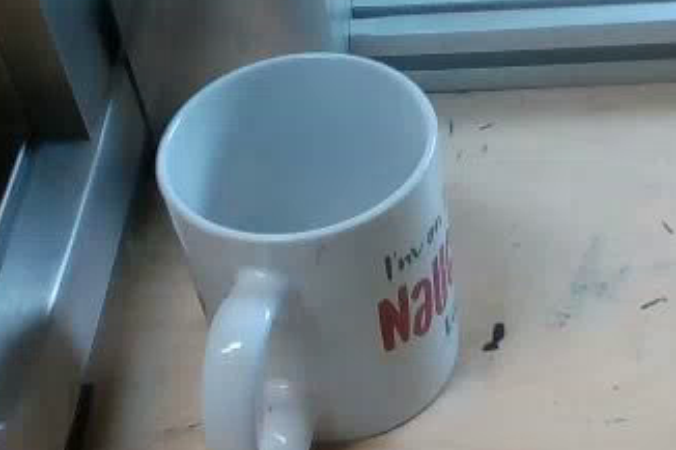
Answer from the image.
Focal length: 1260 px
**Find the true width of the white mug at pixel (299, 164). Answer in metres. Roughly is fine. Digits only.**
0.07

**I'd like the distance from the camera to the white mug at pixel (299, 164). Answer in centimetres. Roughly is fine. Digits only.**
41

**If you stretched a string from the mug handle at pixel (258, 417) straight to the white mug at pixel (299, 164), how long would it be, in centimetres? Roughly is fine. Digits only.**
11

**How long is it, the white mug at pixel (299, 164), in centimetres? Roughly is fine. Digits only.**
12

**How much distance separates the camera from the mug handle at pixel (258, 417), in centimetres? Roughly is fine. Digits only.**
34

